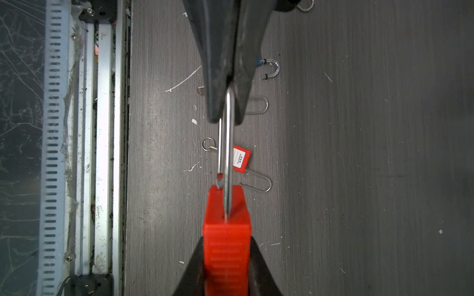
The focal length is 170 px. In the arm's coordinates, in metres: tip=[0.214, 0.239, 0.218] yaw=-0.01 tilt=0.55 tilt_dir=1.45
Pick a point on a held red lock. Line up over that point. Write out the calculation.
Held red lock: at (227, 231)
Where the gripper would land: (225, 244)
Error right in the image ≈ -0.001 m
Error up in the image ≈ 0.017 m
Image right, in the arm's axes = (cos(yaw), sin(yaw)) = (cos(-0.01), sin(-0.01)) = (1.000, -0.010)
Image up, in the arm's axes = (-sin(yaw), cos(yaw)) = (0.010, 1.000)
Move = error right * image right + error up * image up = -0.001 * (1.000, -0.010) + 0.017 * (0.010, 1.000) = (-0.001, 0.017) m
Target = tip + move = (0.214, 0.239) + (-0.001, 0.017) = (0.213, 0.256) m
Distance to move = sqrt((-0.001)^2 + 0.017^2) = 0.017 m
Lined up before the move (within 0.02 m)? 0.017 < 0.02, so yes
